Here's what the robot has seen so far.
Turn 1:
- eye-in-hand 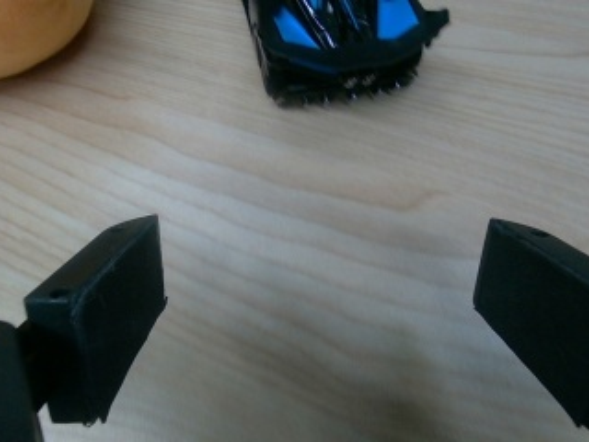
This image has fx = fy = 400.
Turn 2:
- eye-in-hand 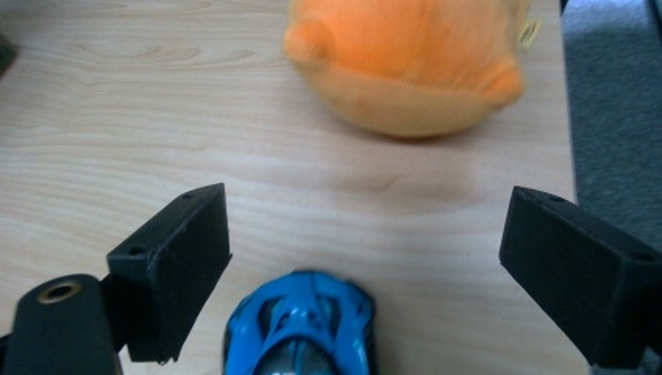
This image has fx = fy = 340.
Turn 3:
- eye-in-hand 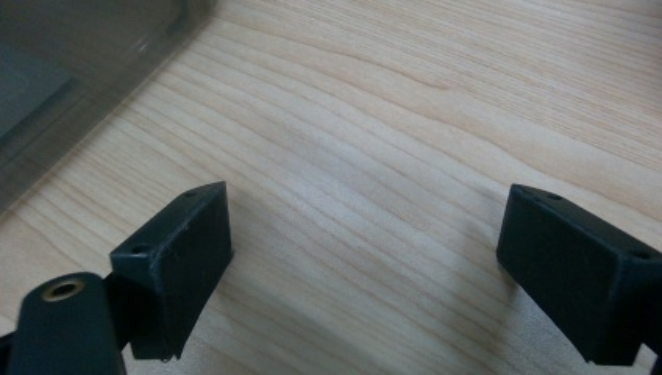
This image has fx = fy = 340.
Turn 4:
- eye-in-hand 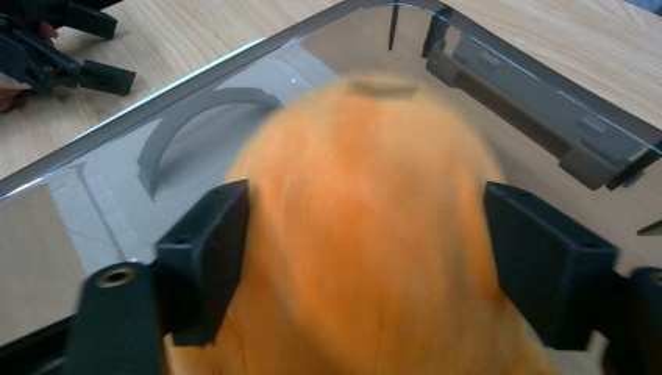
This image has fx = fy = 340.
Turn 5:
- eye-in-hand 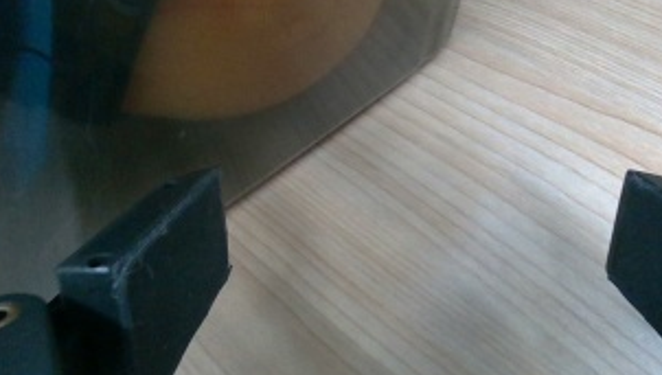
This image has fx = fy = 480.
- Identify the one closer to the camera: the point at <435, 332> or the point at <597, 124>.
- the point at <435, 332>
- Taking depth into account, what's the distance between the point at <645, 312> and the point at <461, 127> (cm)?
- 8.6 cm
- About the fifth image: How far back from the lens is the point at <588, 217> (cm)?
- 13.5 cm
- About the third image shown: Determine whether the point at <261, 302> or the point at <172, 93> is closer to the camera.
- the point at <261, 302>
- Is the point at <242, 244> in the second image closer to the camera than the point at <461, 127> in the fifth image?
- no
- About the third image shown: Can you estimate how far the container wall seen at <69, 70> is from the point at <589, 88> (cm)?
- 20.6 cm
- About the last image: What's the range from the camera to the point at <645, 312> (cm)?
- 8.2 cm
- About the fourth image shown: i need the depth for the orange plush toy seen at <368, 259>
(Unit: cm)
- 10.9 cm
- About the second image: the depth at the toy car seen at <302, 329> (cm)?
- 14.6 cm
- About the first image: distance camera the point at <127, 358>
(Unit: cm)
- 7.6 cm
